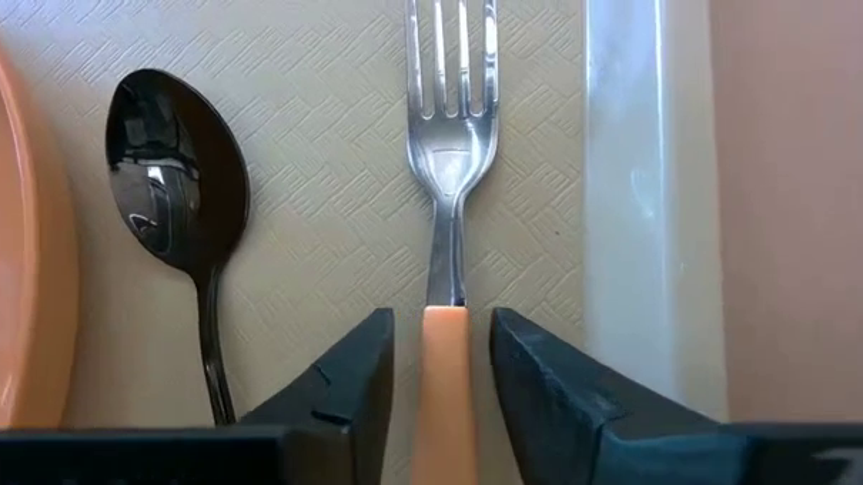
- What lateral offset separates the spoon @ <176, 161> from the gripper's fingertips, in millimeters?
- 71 mm to the left
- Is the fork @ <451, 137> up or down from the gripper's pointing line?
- Up
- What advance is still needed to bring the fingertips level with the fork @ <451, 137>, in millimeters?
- Around 27 mm
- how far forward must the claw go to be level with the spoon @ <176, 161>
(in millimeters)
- Around 23 mm
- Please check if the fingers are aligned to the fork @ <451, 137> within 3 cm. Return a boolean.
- False
